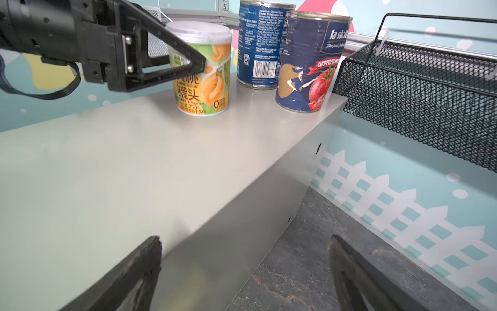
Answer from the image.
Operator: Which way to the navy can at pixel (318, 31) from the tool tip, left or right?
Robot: Right
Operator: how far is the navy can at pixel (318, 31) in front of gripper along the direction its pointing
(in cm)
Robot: 16.8 centimetres
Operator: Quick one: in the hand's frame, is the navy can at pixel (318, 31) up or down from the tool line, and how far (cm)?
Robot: Up: 10.9 centimetres
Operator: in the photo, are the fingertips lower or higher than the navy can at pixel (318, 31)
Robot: Lower
